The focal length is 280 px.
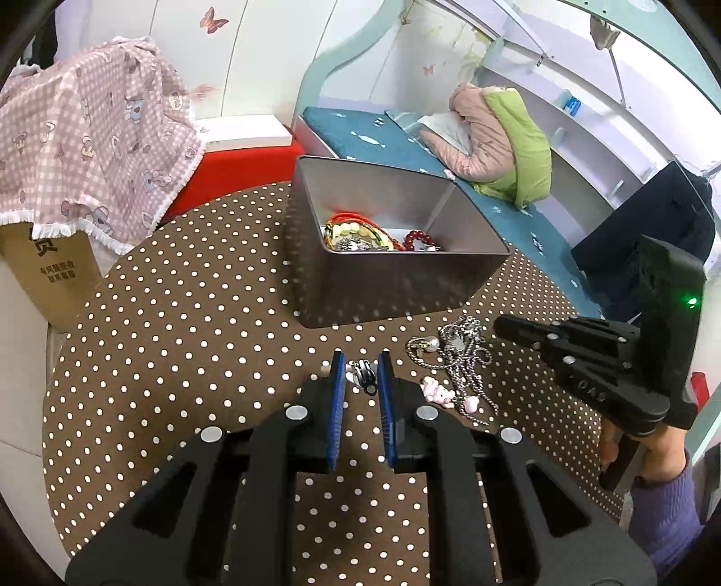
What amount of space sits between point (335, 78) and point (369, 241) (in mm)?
1353

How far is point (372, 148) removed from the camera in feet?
3.492

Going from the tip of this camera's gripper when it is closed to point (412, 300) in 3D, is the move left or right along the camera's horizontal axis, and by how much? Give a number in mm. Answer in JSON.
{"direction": "right", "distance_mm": 36}

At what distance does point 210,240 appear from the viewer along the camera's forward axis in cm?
18.7

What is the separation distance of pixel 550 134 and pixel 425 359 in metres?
1.695

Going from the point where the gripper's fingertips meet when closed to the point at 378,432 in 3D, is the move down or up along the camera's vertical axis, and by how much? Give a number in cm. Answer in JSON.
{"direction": "down", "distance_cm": 4.7}

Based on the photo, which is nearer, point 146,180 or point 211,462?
point 211,462

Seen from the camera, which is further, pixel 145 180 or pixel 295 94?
pixel 295 94

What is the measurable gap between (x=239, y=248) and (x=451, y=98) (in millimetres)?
1509

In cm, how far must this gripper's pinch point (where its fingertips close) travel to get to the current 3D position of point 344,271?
4.5

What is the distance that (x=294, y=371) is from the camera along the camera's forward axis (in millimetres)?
152

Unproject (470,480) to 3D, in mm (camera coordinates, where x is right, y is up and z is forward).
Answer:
(26, -45, 51)

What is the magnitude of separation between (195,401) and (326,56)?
1.446 meters

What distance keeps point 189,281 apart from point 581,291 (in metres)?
1.405

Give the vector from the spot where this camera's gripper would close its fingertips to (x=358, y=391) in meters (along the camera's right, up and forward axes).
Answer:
(-0.001, -0.025, 0.026)

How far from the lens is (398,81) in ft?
4.111

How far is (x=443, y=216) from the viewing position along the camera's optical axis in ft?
0.801

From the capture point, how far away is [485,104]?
1.000 meters

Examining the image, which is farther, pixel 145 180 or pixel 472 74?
pixel 472 74

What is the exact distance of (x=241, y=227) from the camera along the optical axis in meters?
0.204

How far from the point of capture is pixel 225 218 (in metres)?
0.205

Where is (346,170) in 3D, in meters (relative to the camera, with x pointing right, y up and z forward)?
(-0.010, 0.087, 0.189)

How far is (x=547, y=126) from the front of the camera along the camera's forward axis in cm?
112.1

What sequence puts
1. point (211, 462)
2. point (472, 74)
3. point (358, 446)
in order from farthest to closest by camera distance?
point (472, 74) > point (358, 446) > point (211, 462)

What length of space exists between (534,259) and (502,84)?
1.253 metres

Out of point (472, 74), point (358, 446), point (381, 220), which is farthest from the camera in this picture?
point (472, 74)

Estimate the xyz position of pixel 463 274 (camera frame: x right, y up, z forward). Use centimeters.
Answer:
(6.9, 1.0, 17.8)
